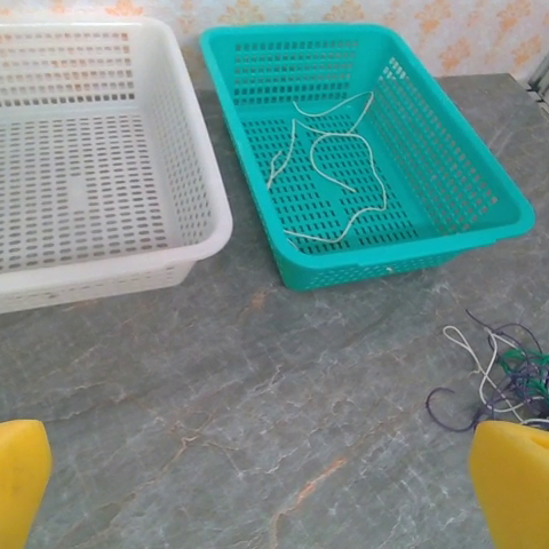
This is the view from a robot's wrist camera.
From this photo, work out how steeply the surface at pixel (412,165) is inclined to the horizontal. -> 78°
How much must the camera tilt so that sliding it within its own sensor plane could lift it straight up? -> 55°
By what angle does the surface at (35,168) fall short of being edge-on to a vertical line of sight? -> 89°
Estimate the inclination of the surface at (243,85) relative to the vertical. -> 12°
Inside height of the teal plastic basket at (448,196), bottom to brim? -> 101 mm
